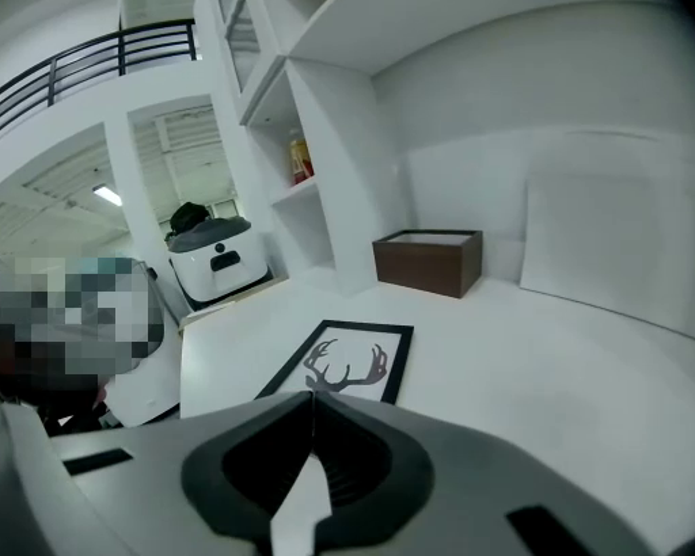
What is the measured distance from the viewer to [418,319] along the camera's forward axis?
12.73 inches

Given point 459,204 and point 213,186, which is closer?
point 459,204

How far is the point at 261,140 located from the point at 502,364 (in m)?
0.73

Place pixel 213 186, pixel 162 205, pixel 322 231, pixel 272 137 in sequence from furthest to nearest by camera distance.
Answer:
pixel 213 186 → pixel 162 205 → pixel 322 231 → pixel 272 137

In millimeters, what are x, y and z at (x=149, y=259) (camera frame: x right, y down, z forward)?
(-1585, -183, 1218)

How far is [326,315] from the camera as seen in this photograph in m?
0.39

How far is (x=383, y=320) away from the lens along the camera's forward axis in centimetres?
33.9

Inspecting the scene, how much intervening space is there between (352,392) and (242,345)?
239mm

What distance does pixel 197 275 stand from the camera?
917mm

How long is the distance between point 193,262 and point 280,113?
852 mm

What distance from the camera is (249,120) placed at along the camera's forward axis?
0.46 metres

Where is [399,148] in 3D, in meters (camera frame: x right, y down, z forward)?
(0.136, -0.322, 0.472)

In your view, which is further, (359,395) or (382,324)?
(382,324)

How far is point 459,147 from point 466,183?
0.08 m

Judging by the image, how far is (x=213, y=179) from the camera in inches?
125.20

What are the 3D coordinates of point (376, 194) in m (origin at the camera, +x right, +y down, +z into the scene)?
(0.069, -0.189, 0.456)

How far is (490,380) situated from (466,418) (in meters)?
0.06

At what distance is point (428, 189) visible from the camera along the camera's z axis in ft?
1.54

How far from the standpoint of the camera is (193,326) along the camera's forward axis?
455mm

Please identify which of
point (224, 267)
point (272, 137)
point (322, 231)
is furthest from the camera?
point (224, 267)

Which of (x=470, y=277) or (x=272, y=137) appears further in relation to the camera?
(x=272, y=137)

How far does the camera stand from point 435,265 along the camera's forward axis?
1.206ft

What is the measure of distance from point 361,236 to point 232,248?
87.4cm
